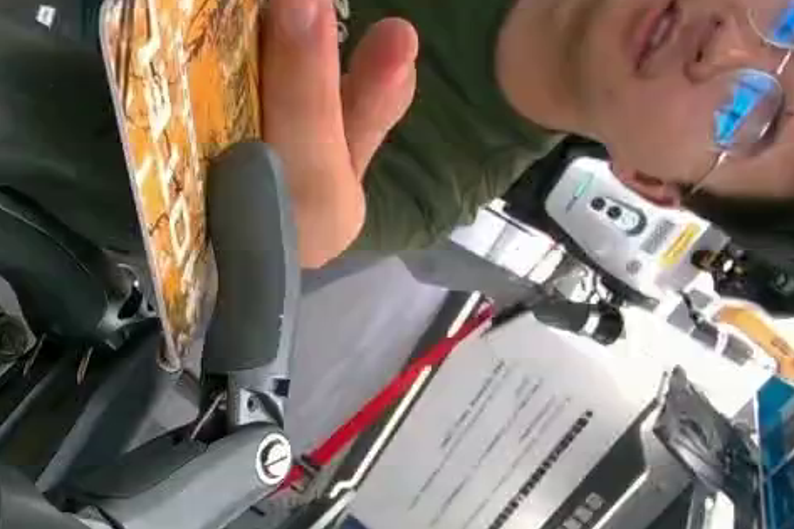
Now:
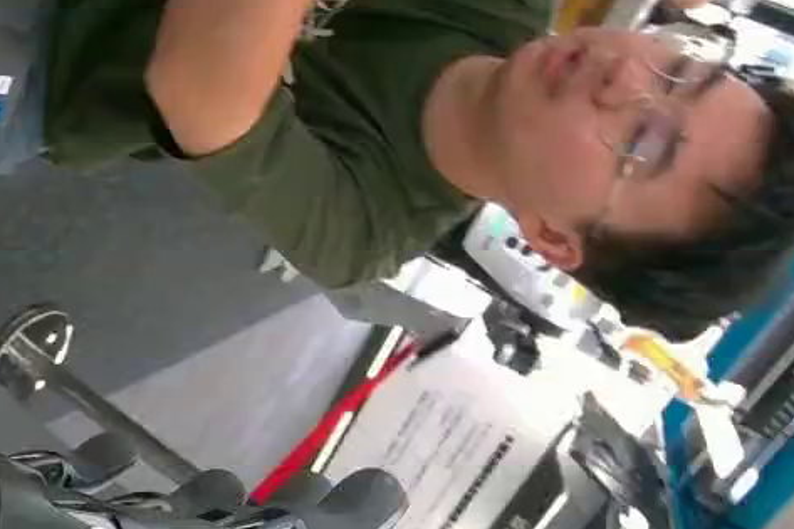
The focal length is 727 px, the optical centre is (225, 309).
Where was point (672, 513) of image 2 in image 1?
[764, 499]
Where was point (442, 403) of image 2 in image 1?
[518, 373]
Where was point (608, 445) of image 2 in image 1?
[696, 425]
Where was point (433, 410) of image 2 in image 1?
[509, 379]
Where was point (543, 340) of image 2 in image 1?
[628, 309]
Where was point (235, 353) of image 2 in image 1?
[304, 314]
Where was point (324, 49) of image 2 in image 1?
out of view
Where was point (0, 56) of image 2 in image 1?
out of view
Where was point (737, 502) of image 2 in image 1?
out of view
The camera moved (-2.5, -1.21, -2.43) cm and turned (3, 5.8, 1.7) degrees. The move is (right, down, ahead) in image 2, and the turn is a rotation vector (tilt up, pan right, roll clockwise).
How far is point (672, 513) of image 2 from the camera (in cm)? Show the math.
Match in image 1: (764, 499)
Lens distortion: too large to triangulate
Depth ≈ 425.9 cm
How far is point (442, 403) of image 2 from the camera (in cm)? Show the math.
Match in image 1: (518, 373)
Lens distortion: small
Without the rotation = (518, 373) rotated by (-3, -5.8, -1.7) degrees = (439, 401)
Parallax in x = 439 - 442 = -3 px, too small to triangulate
Depth ≈ 697.7 cm
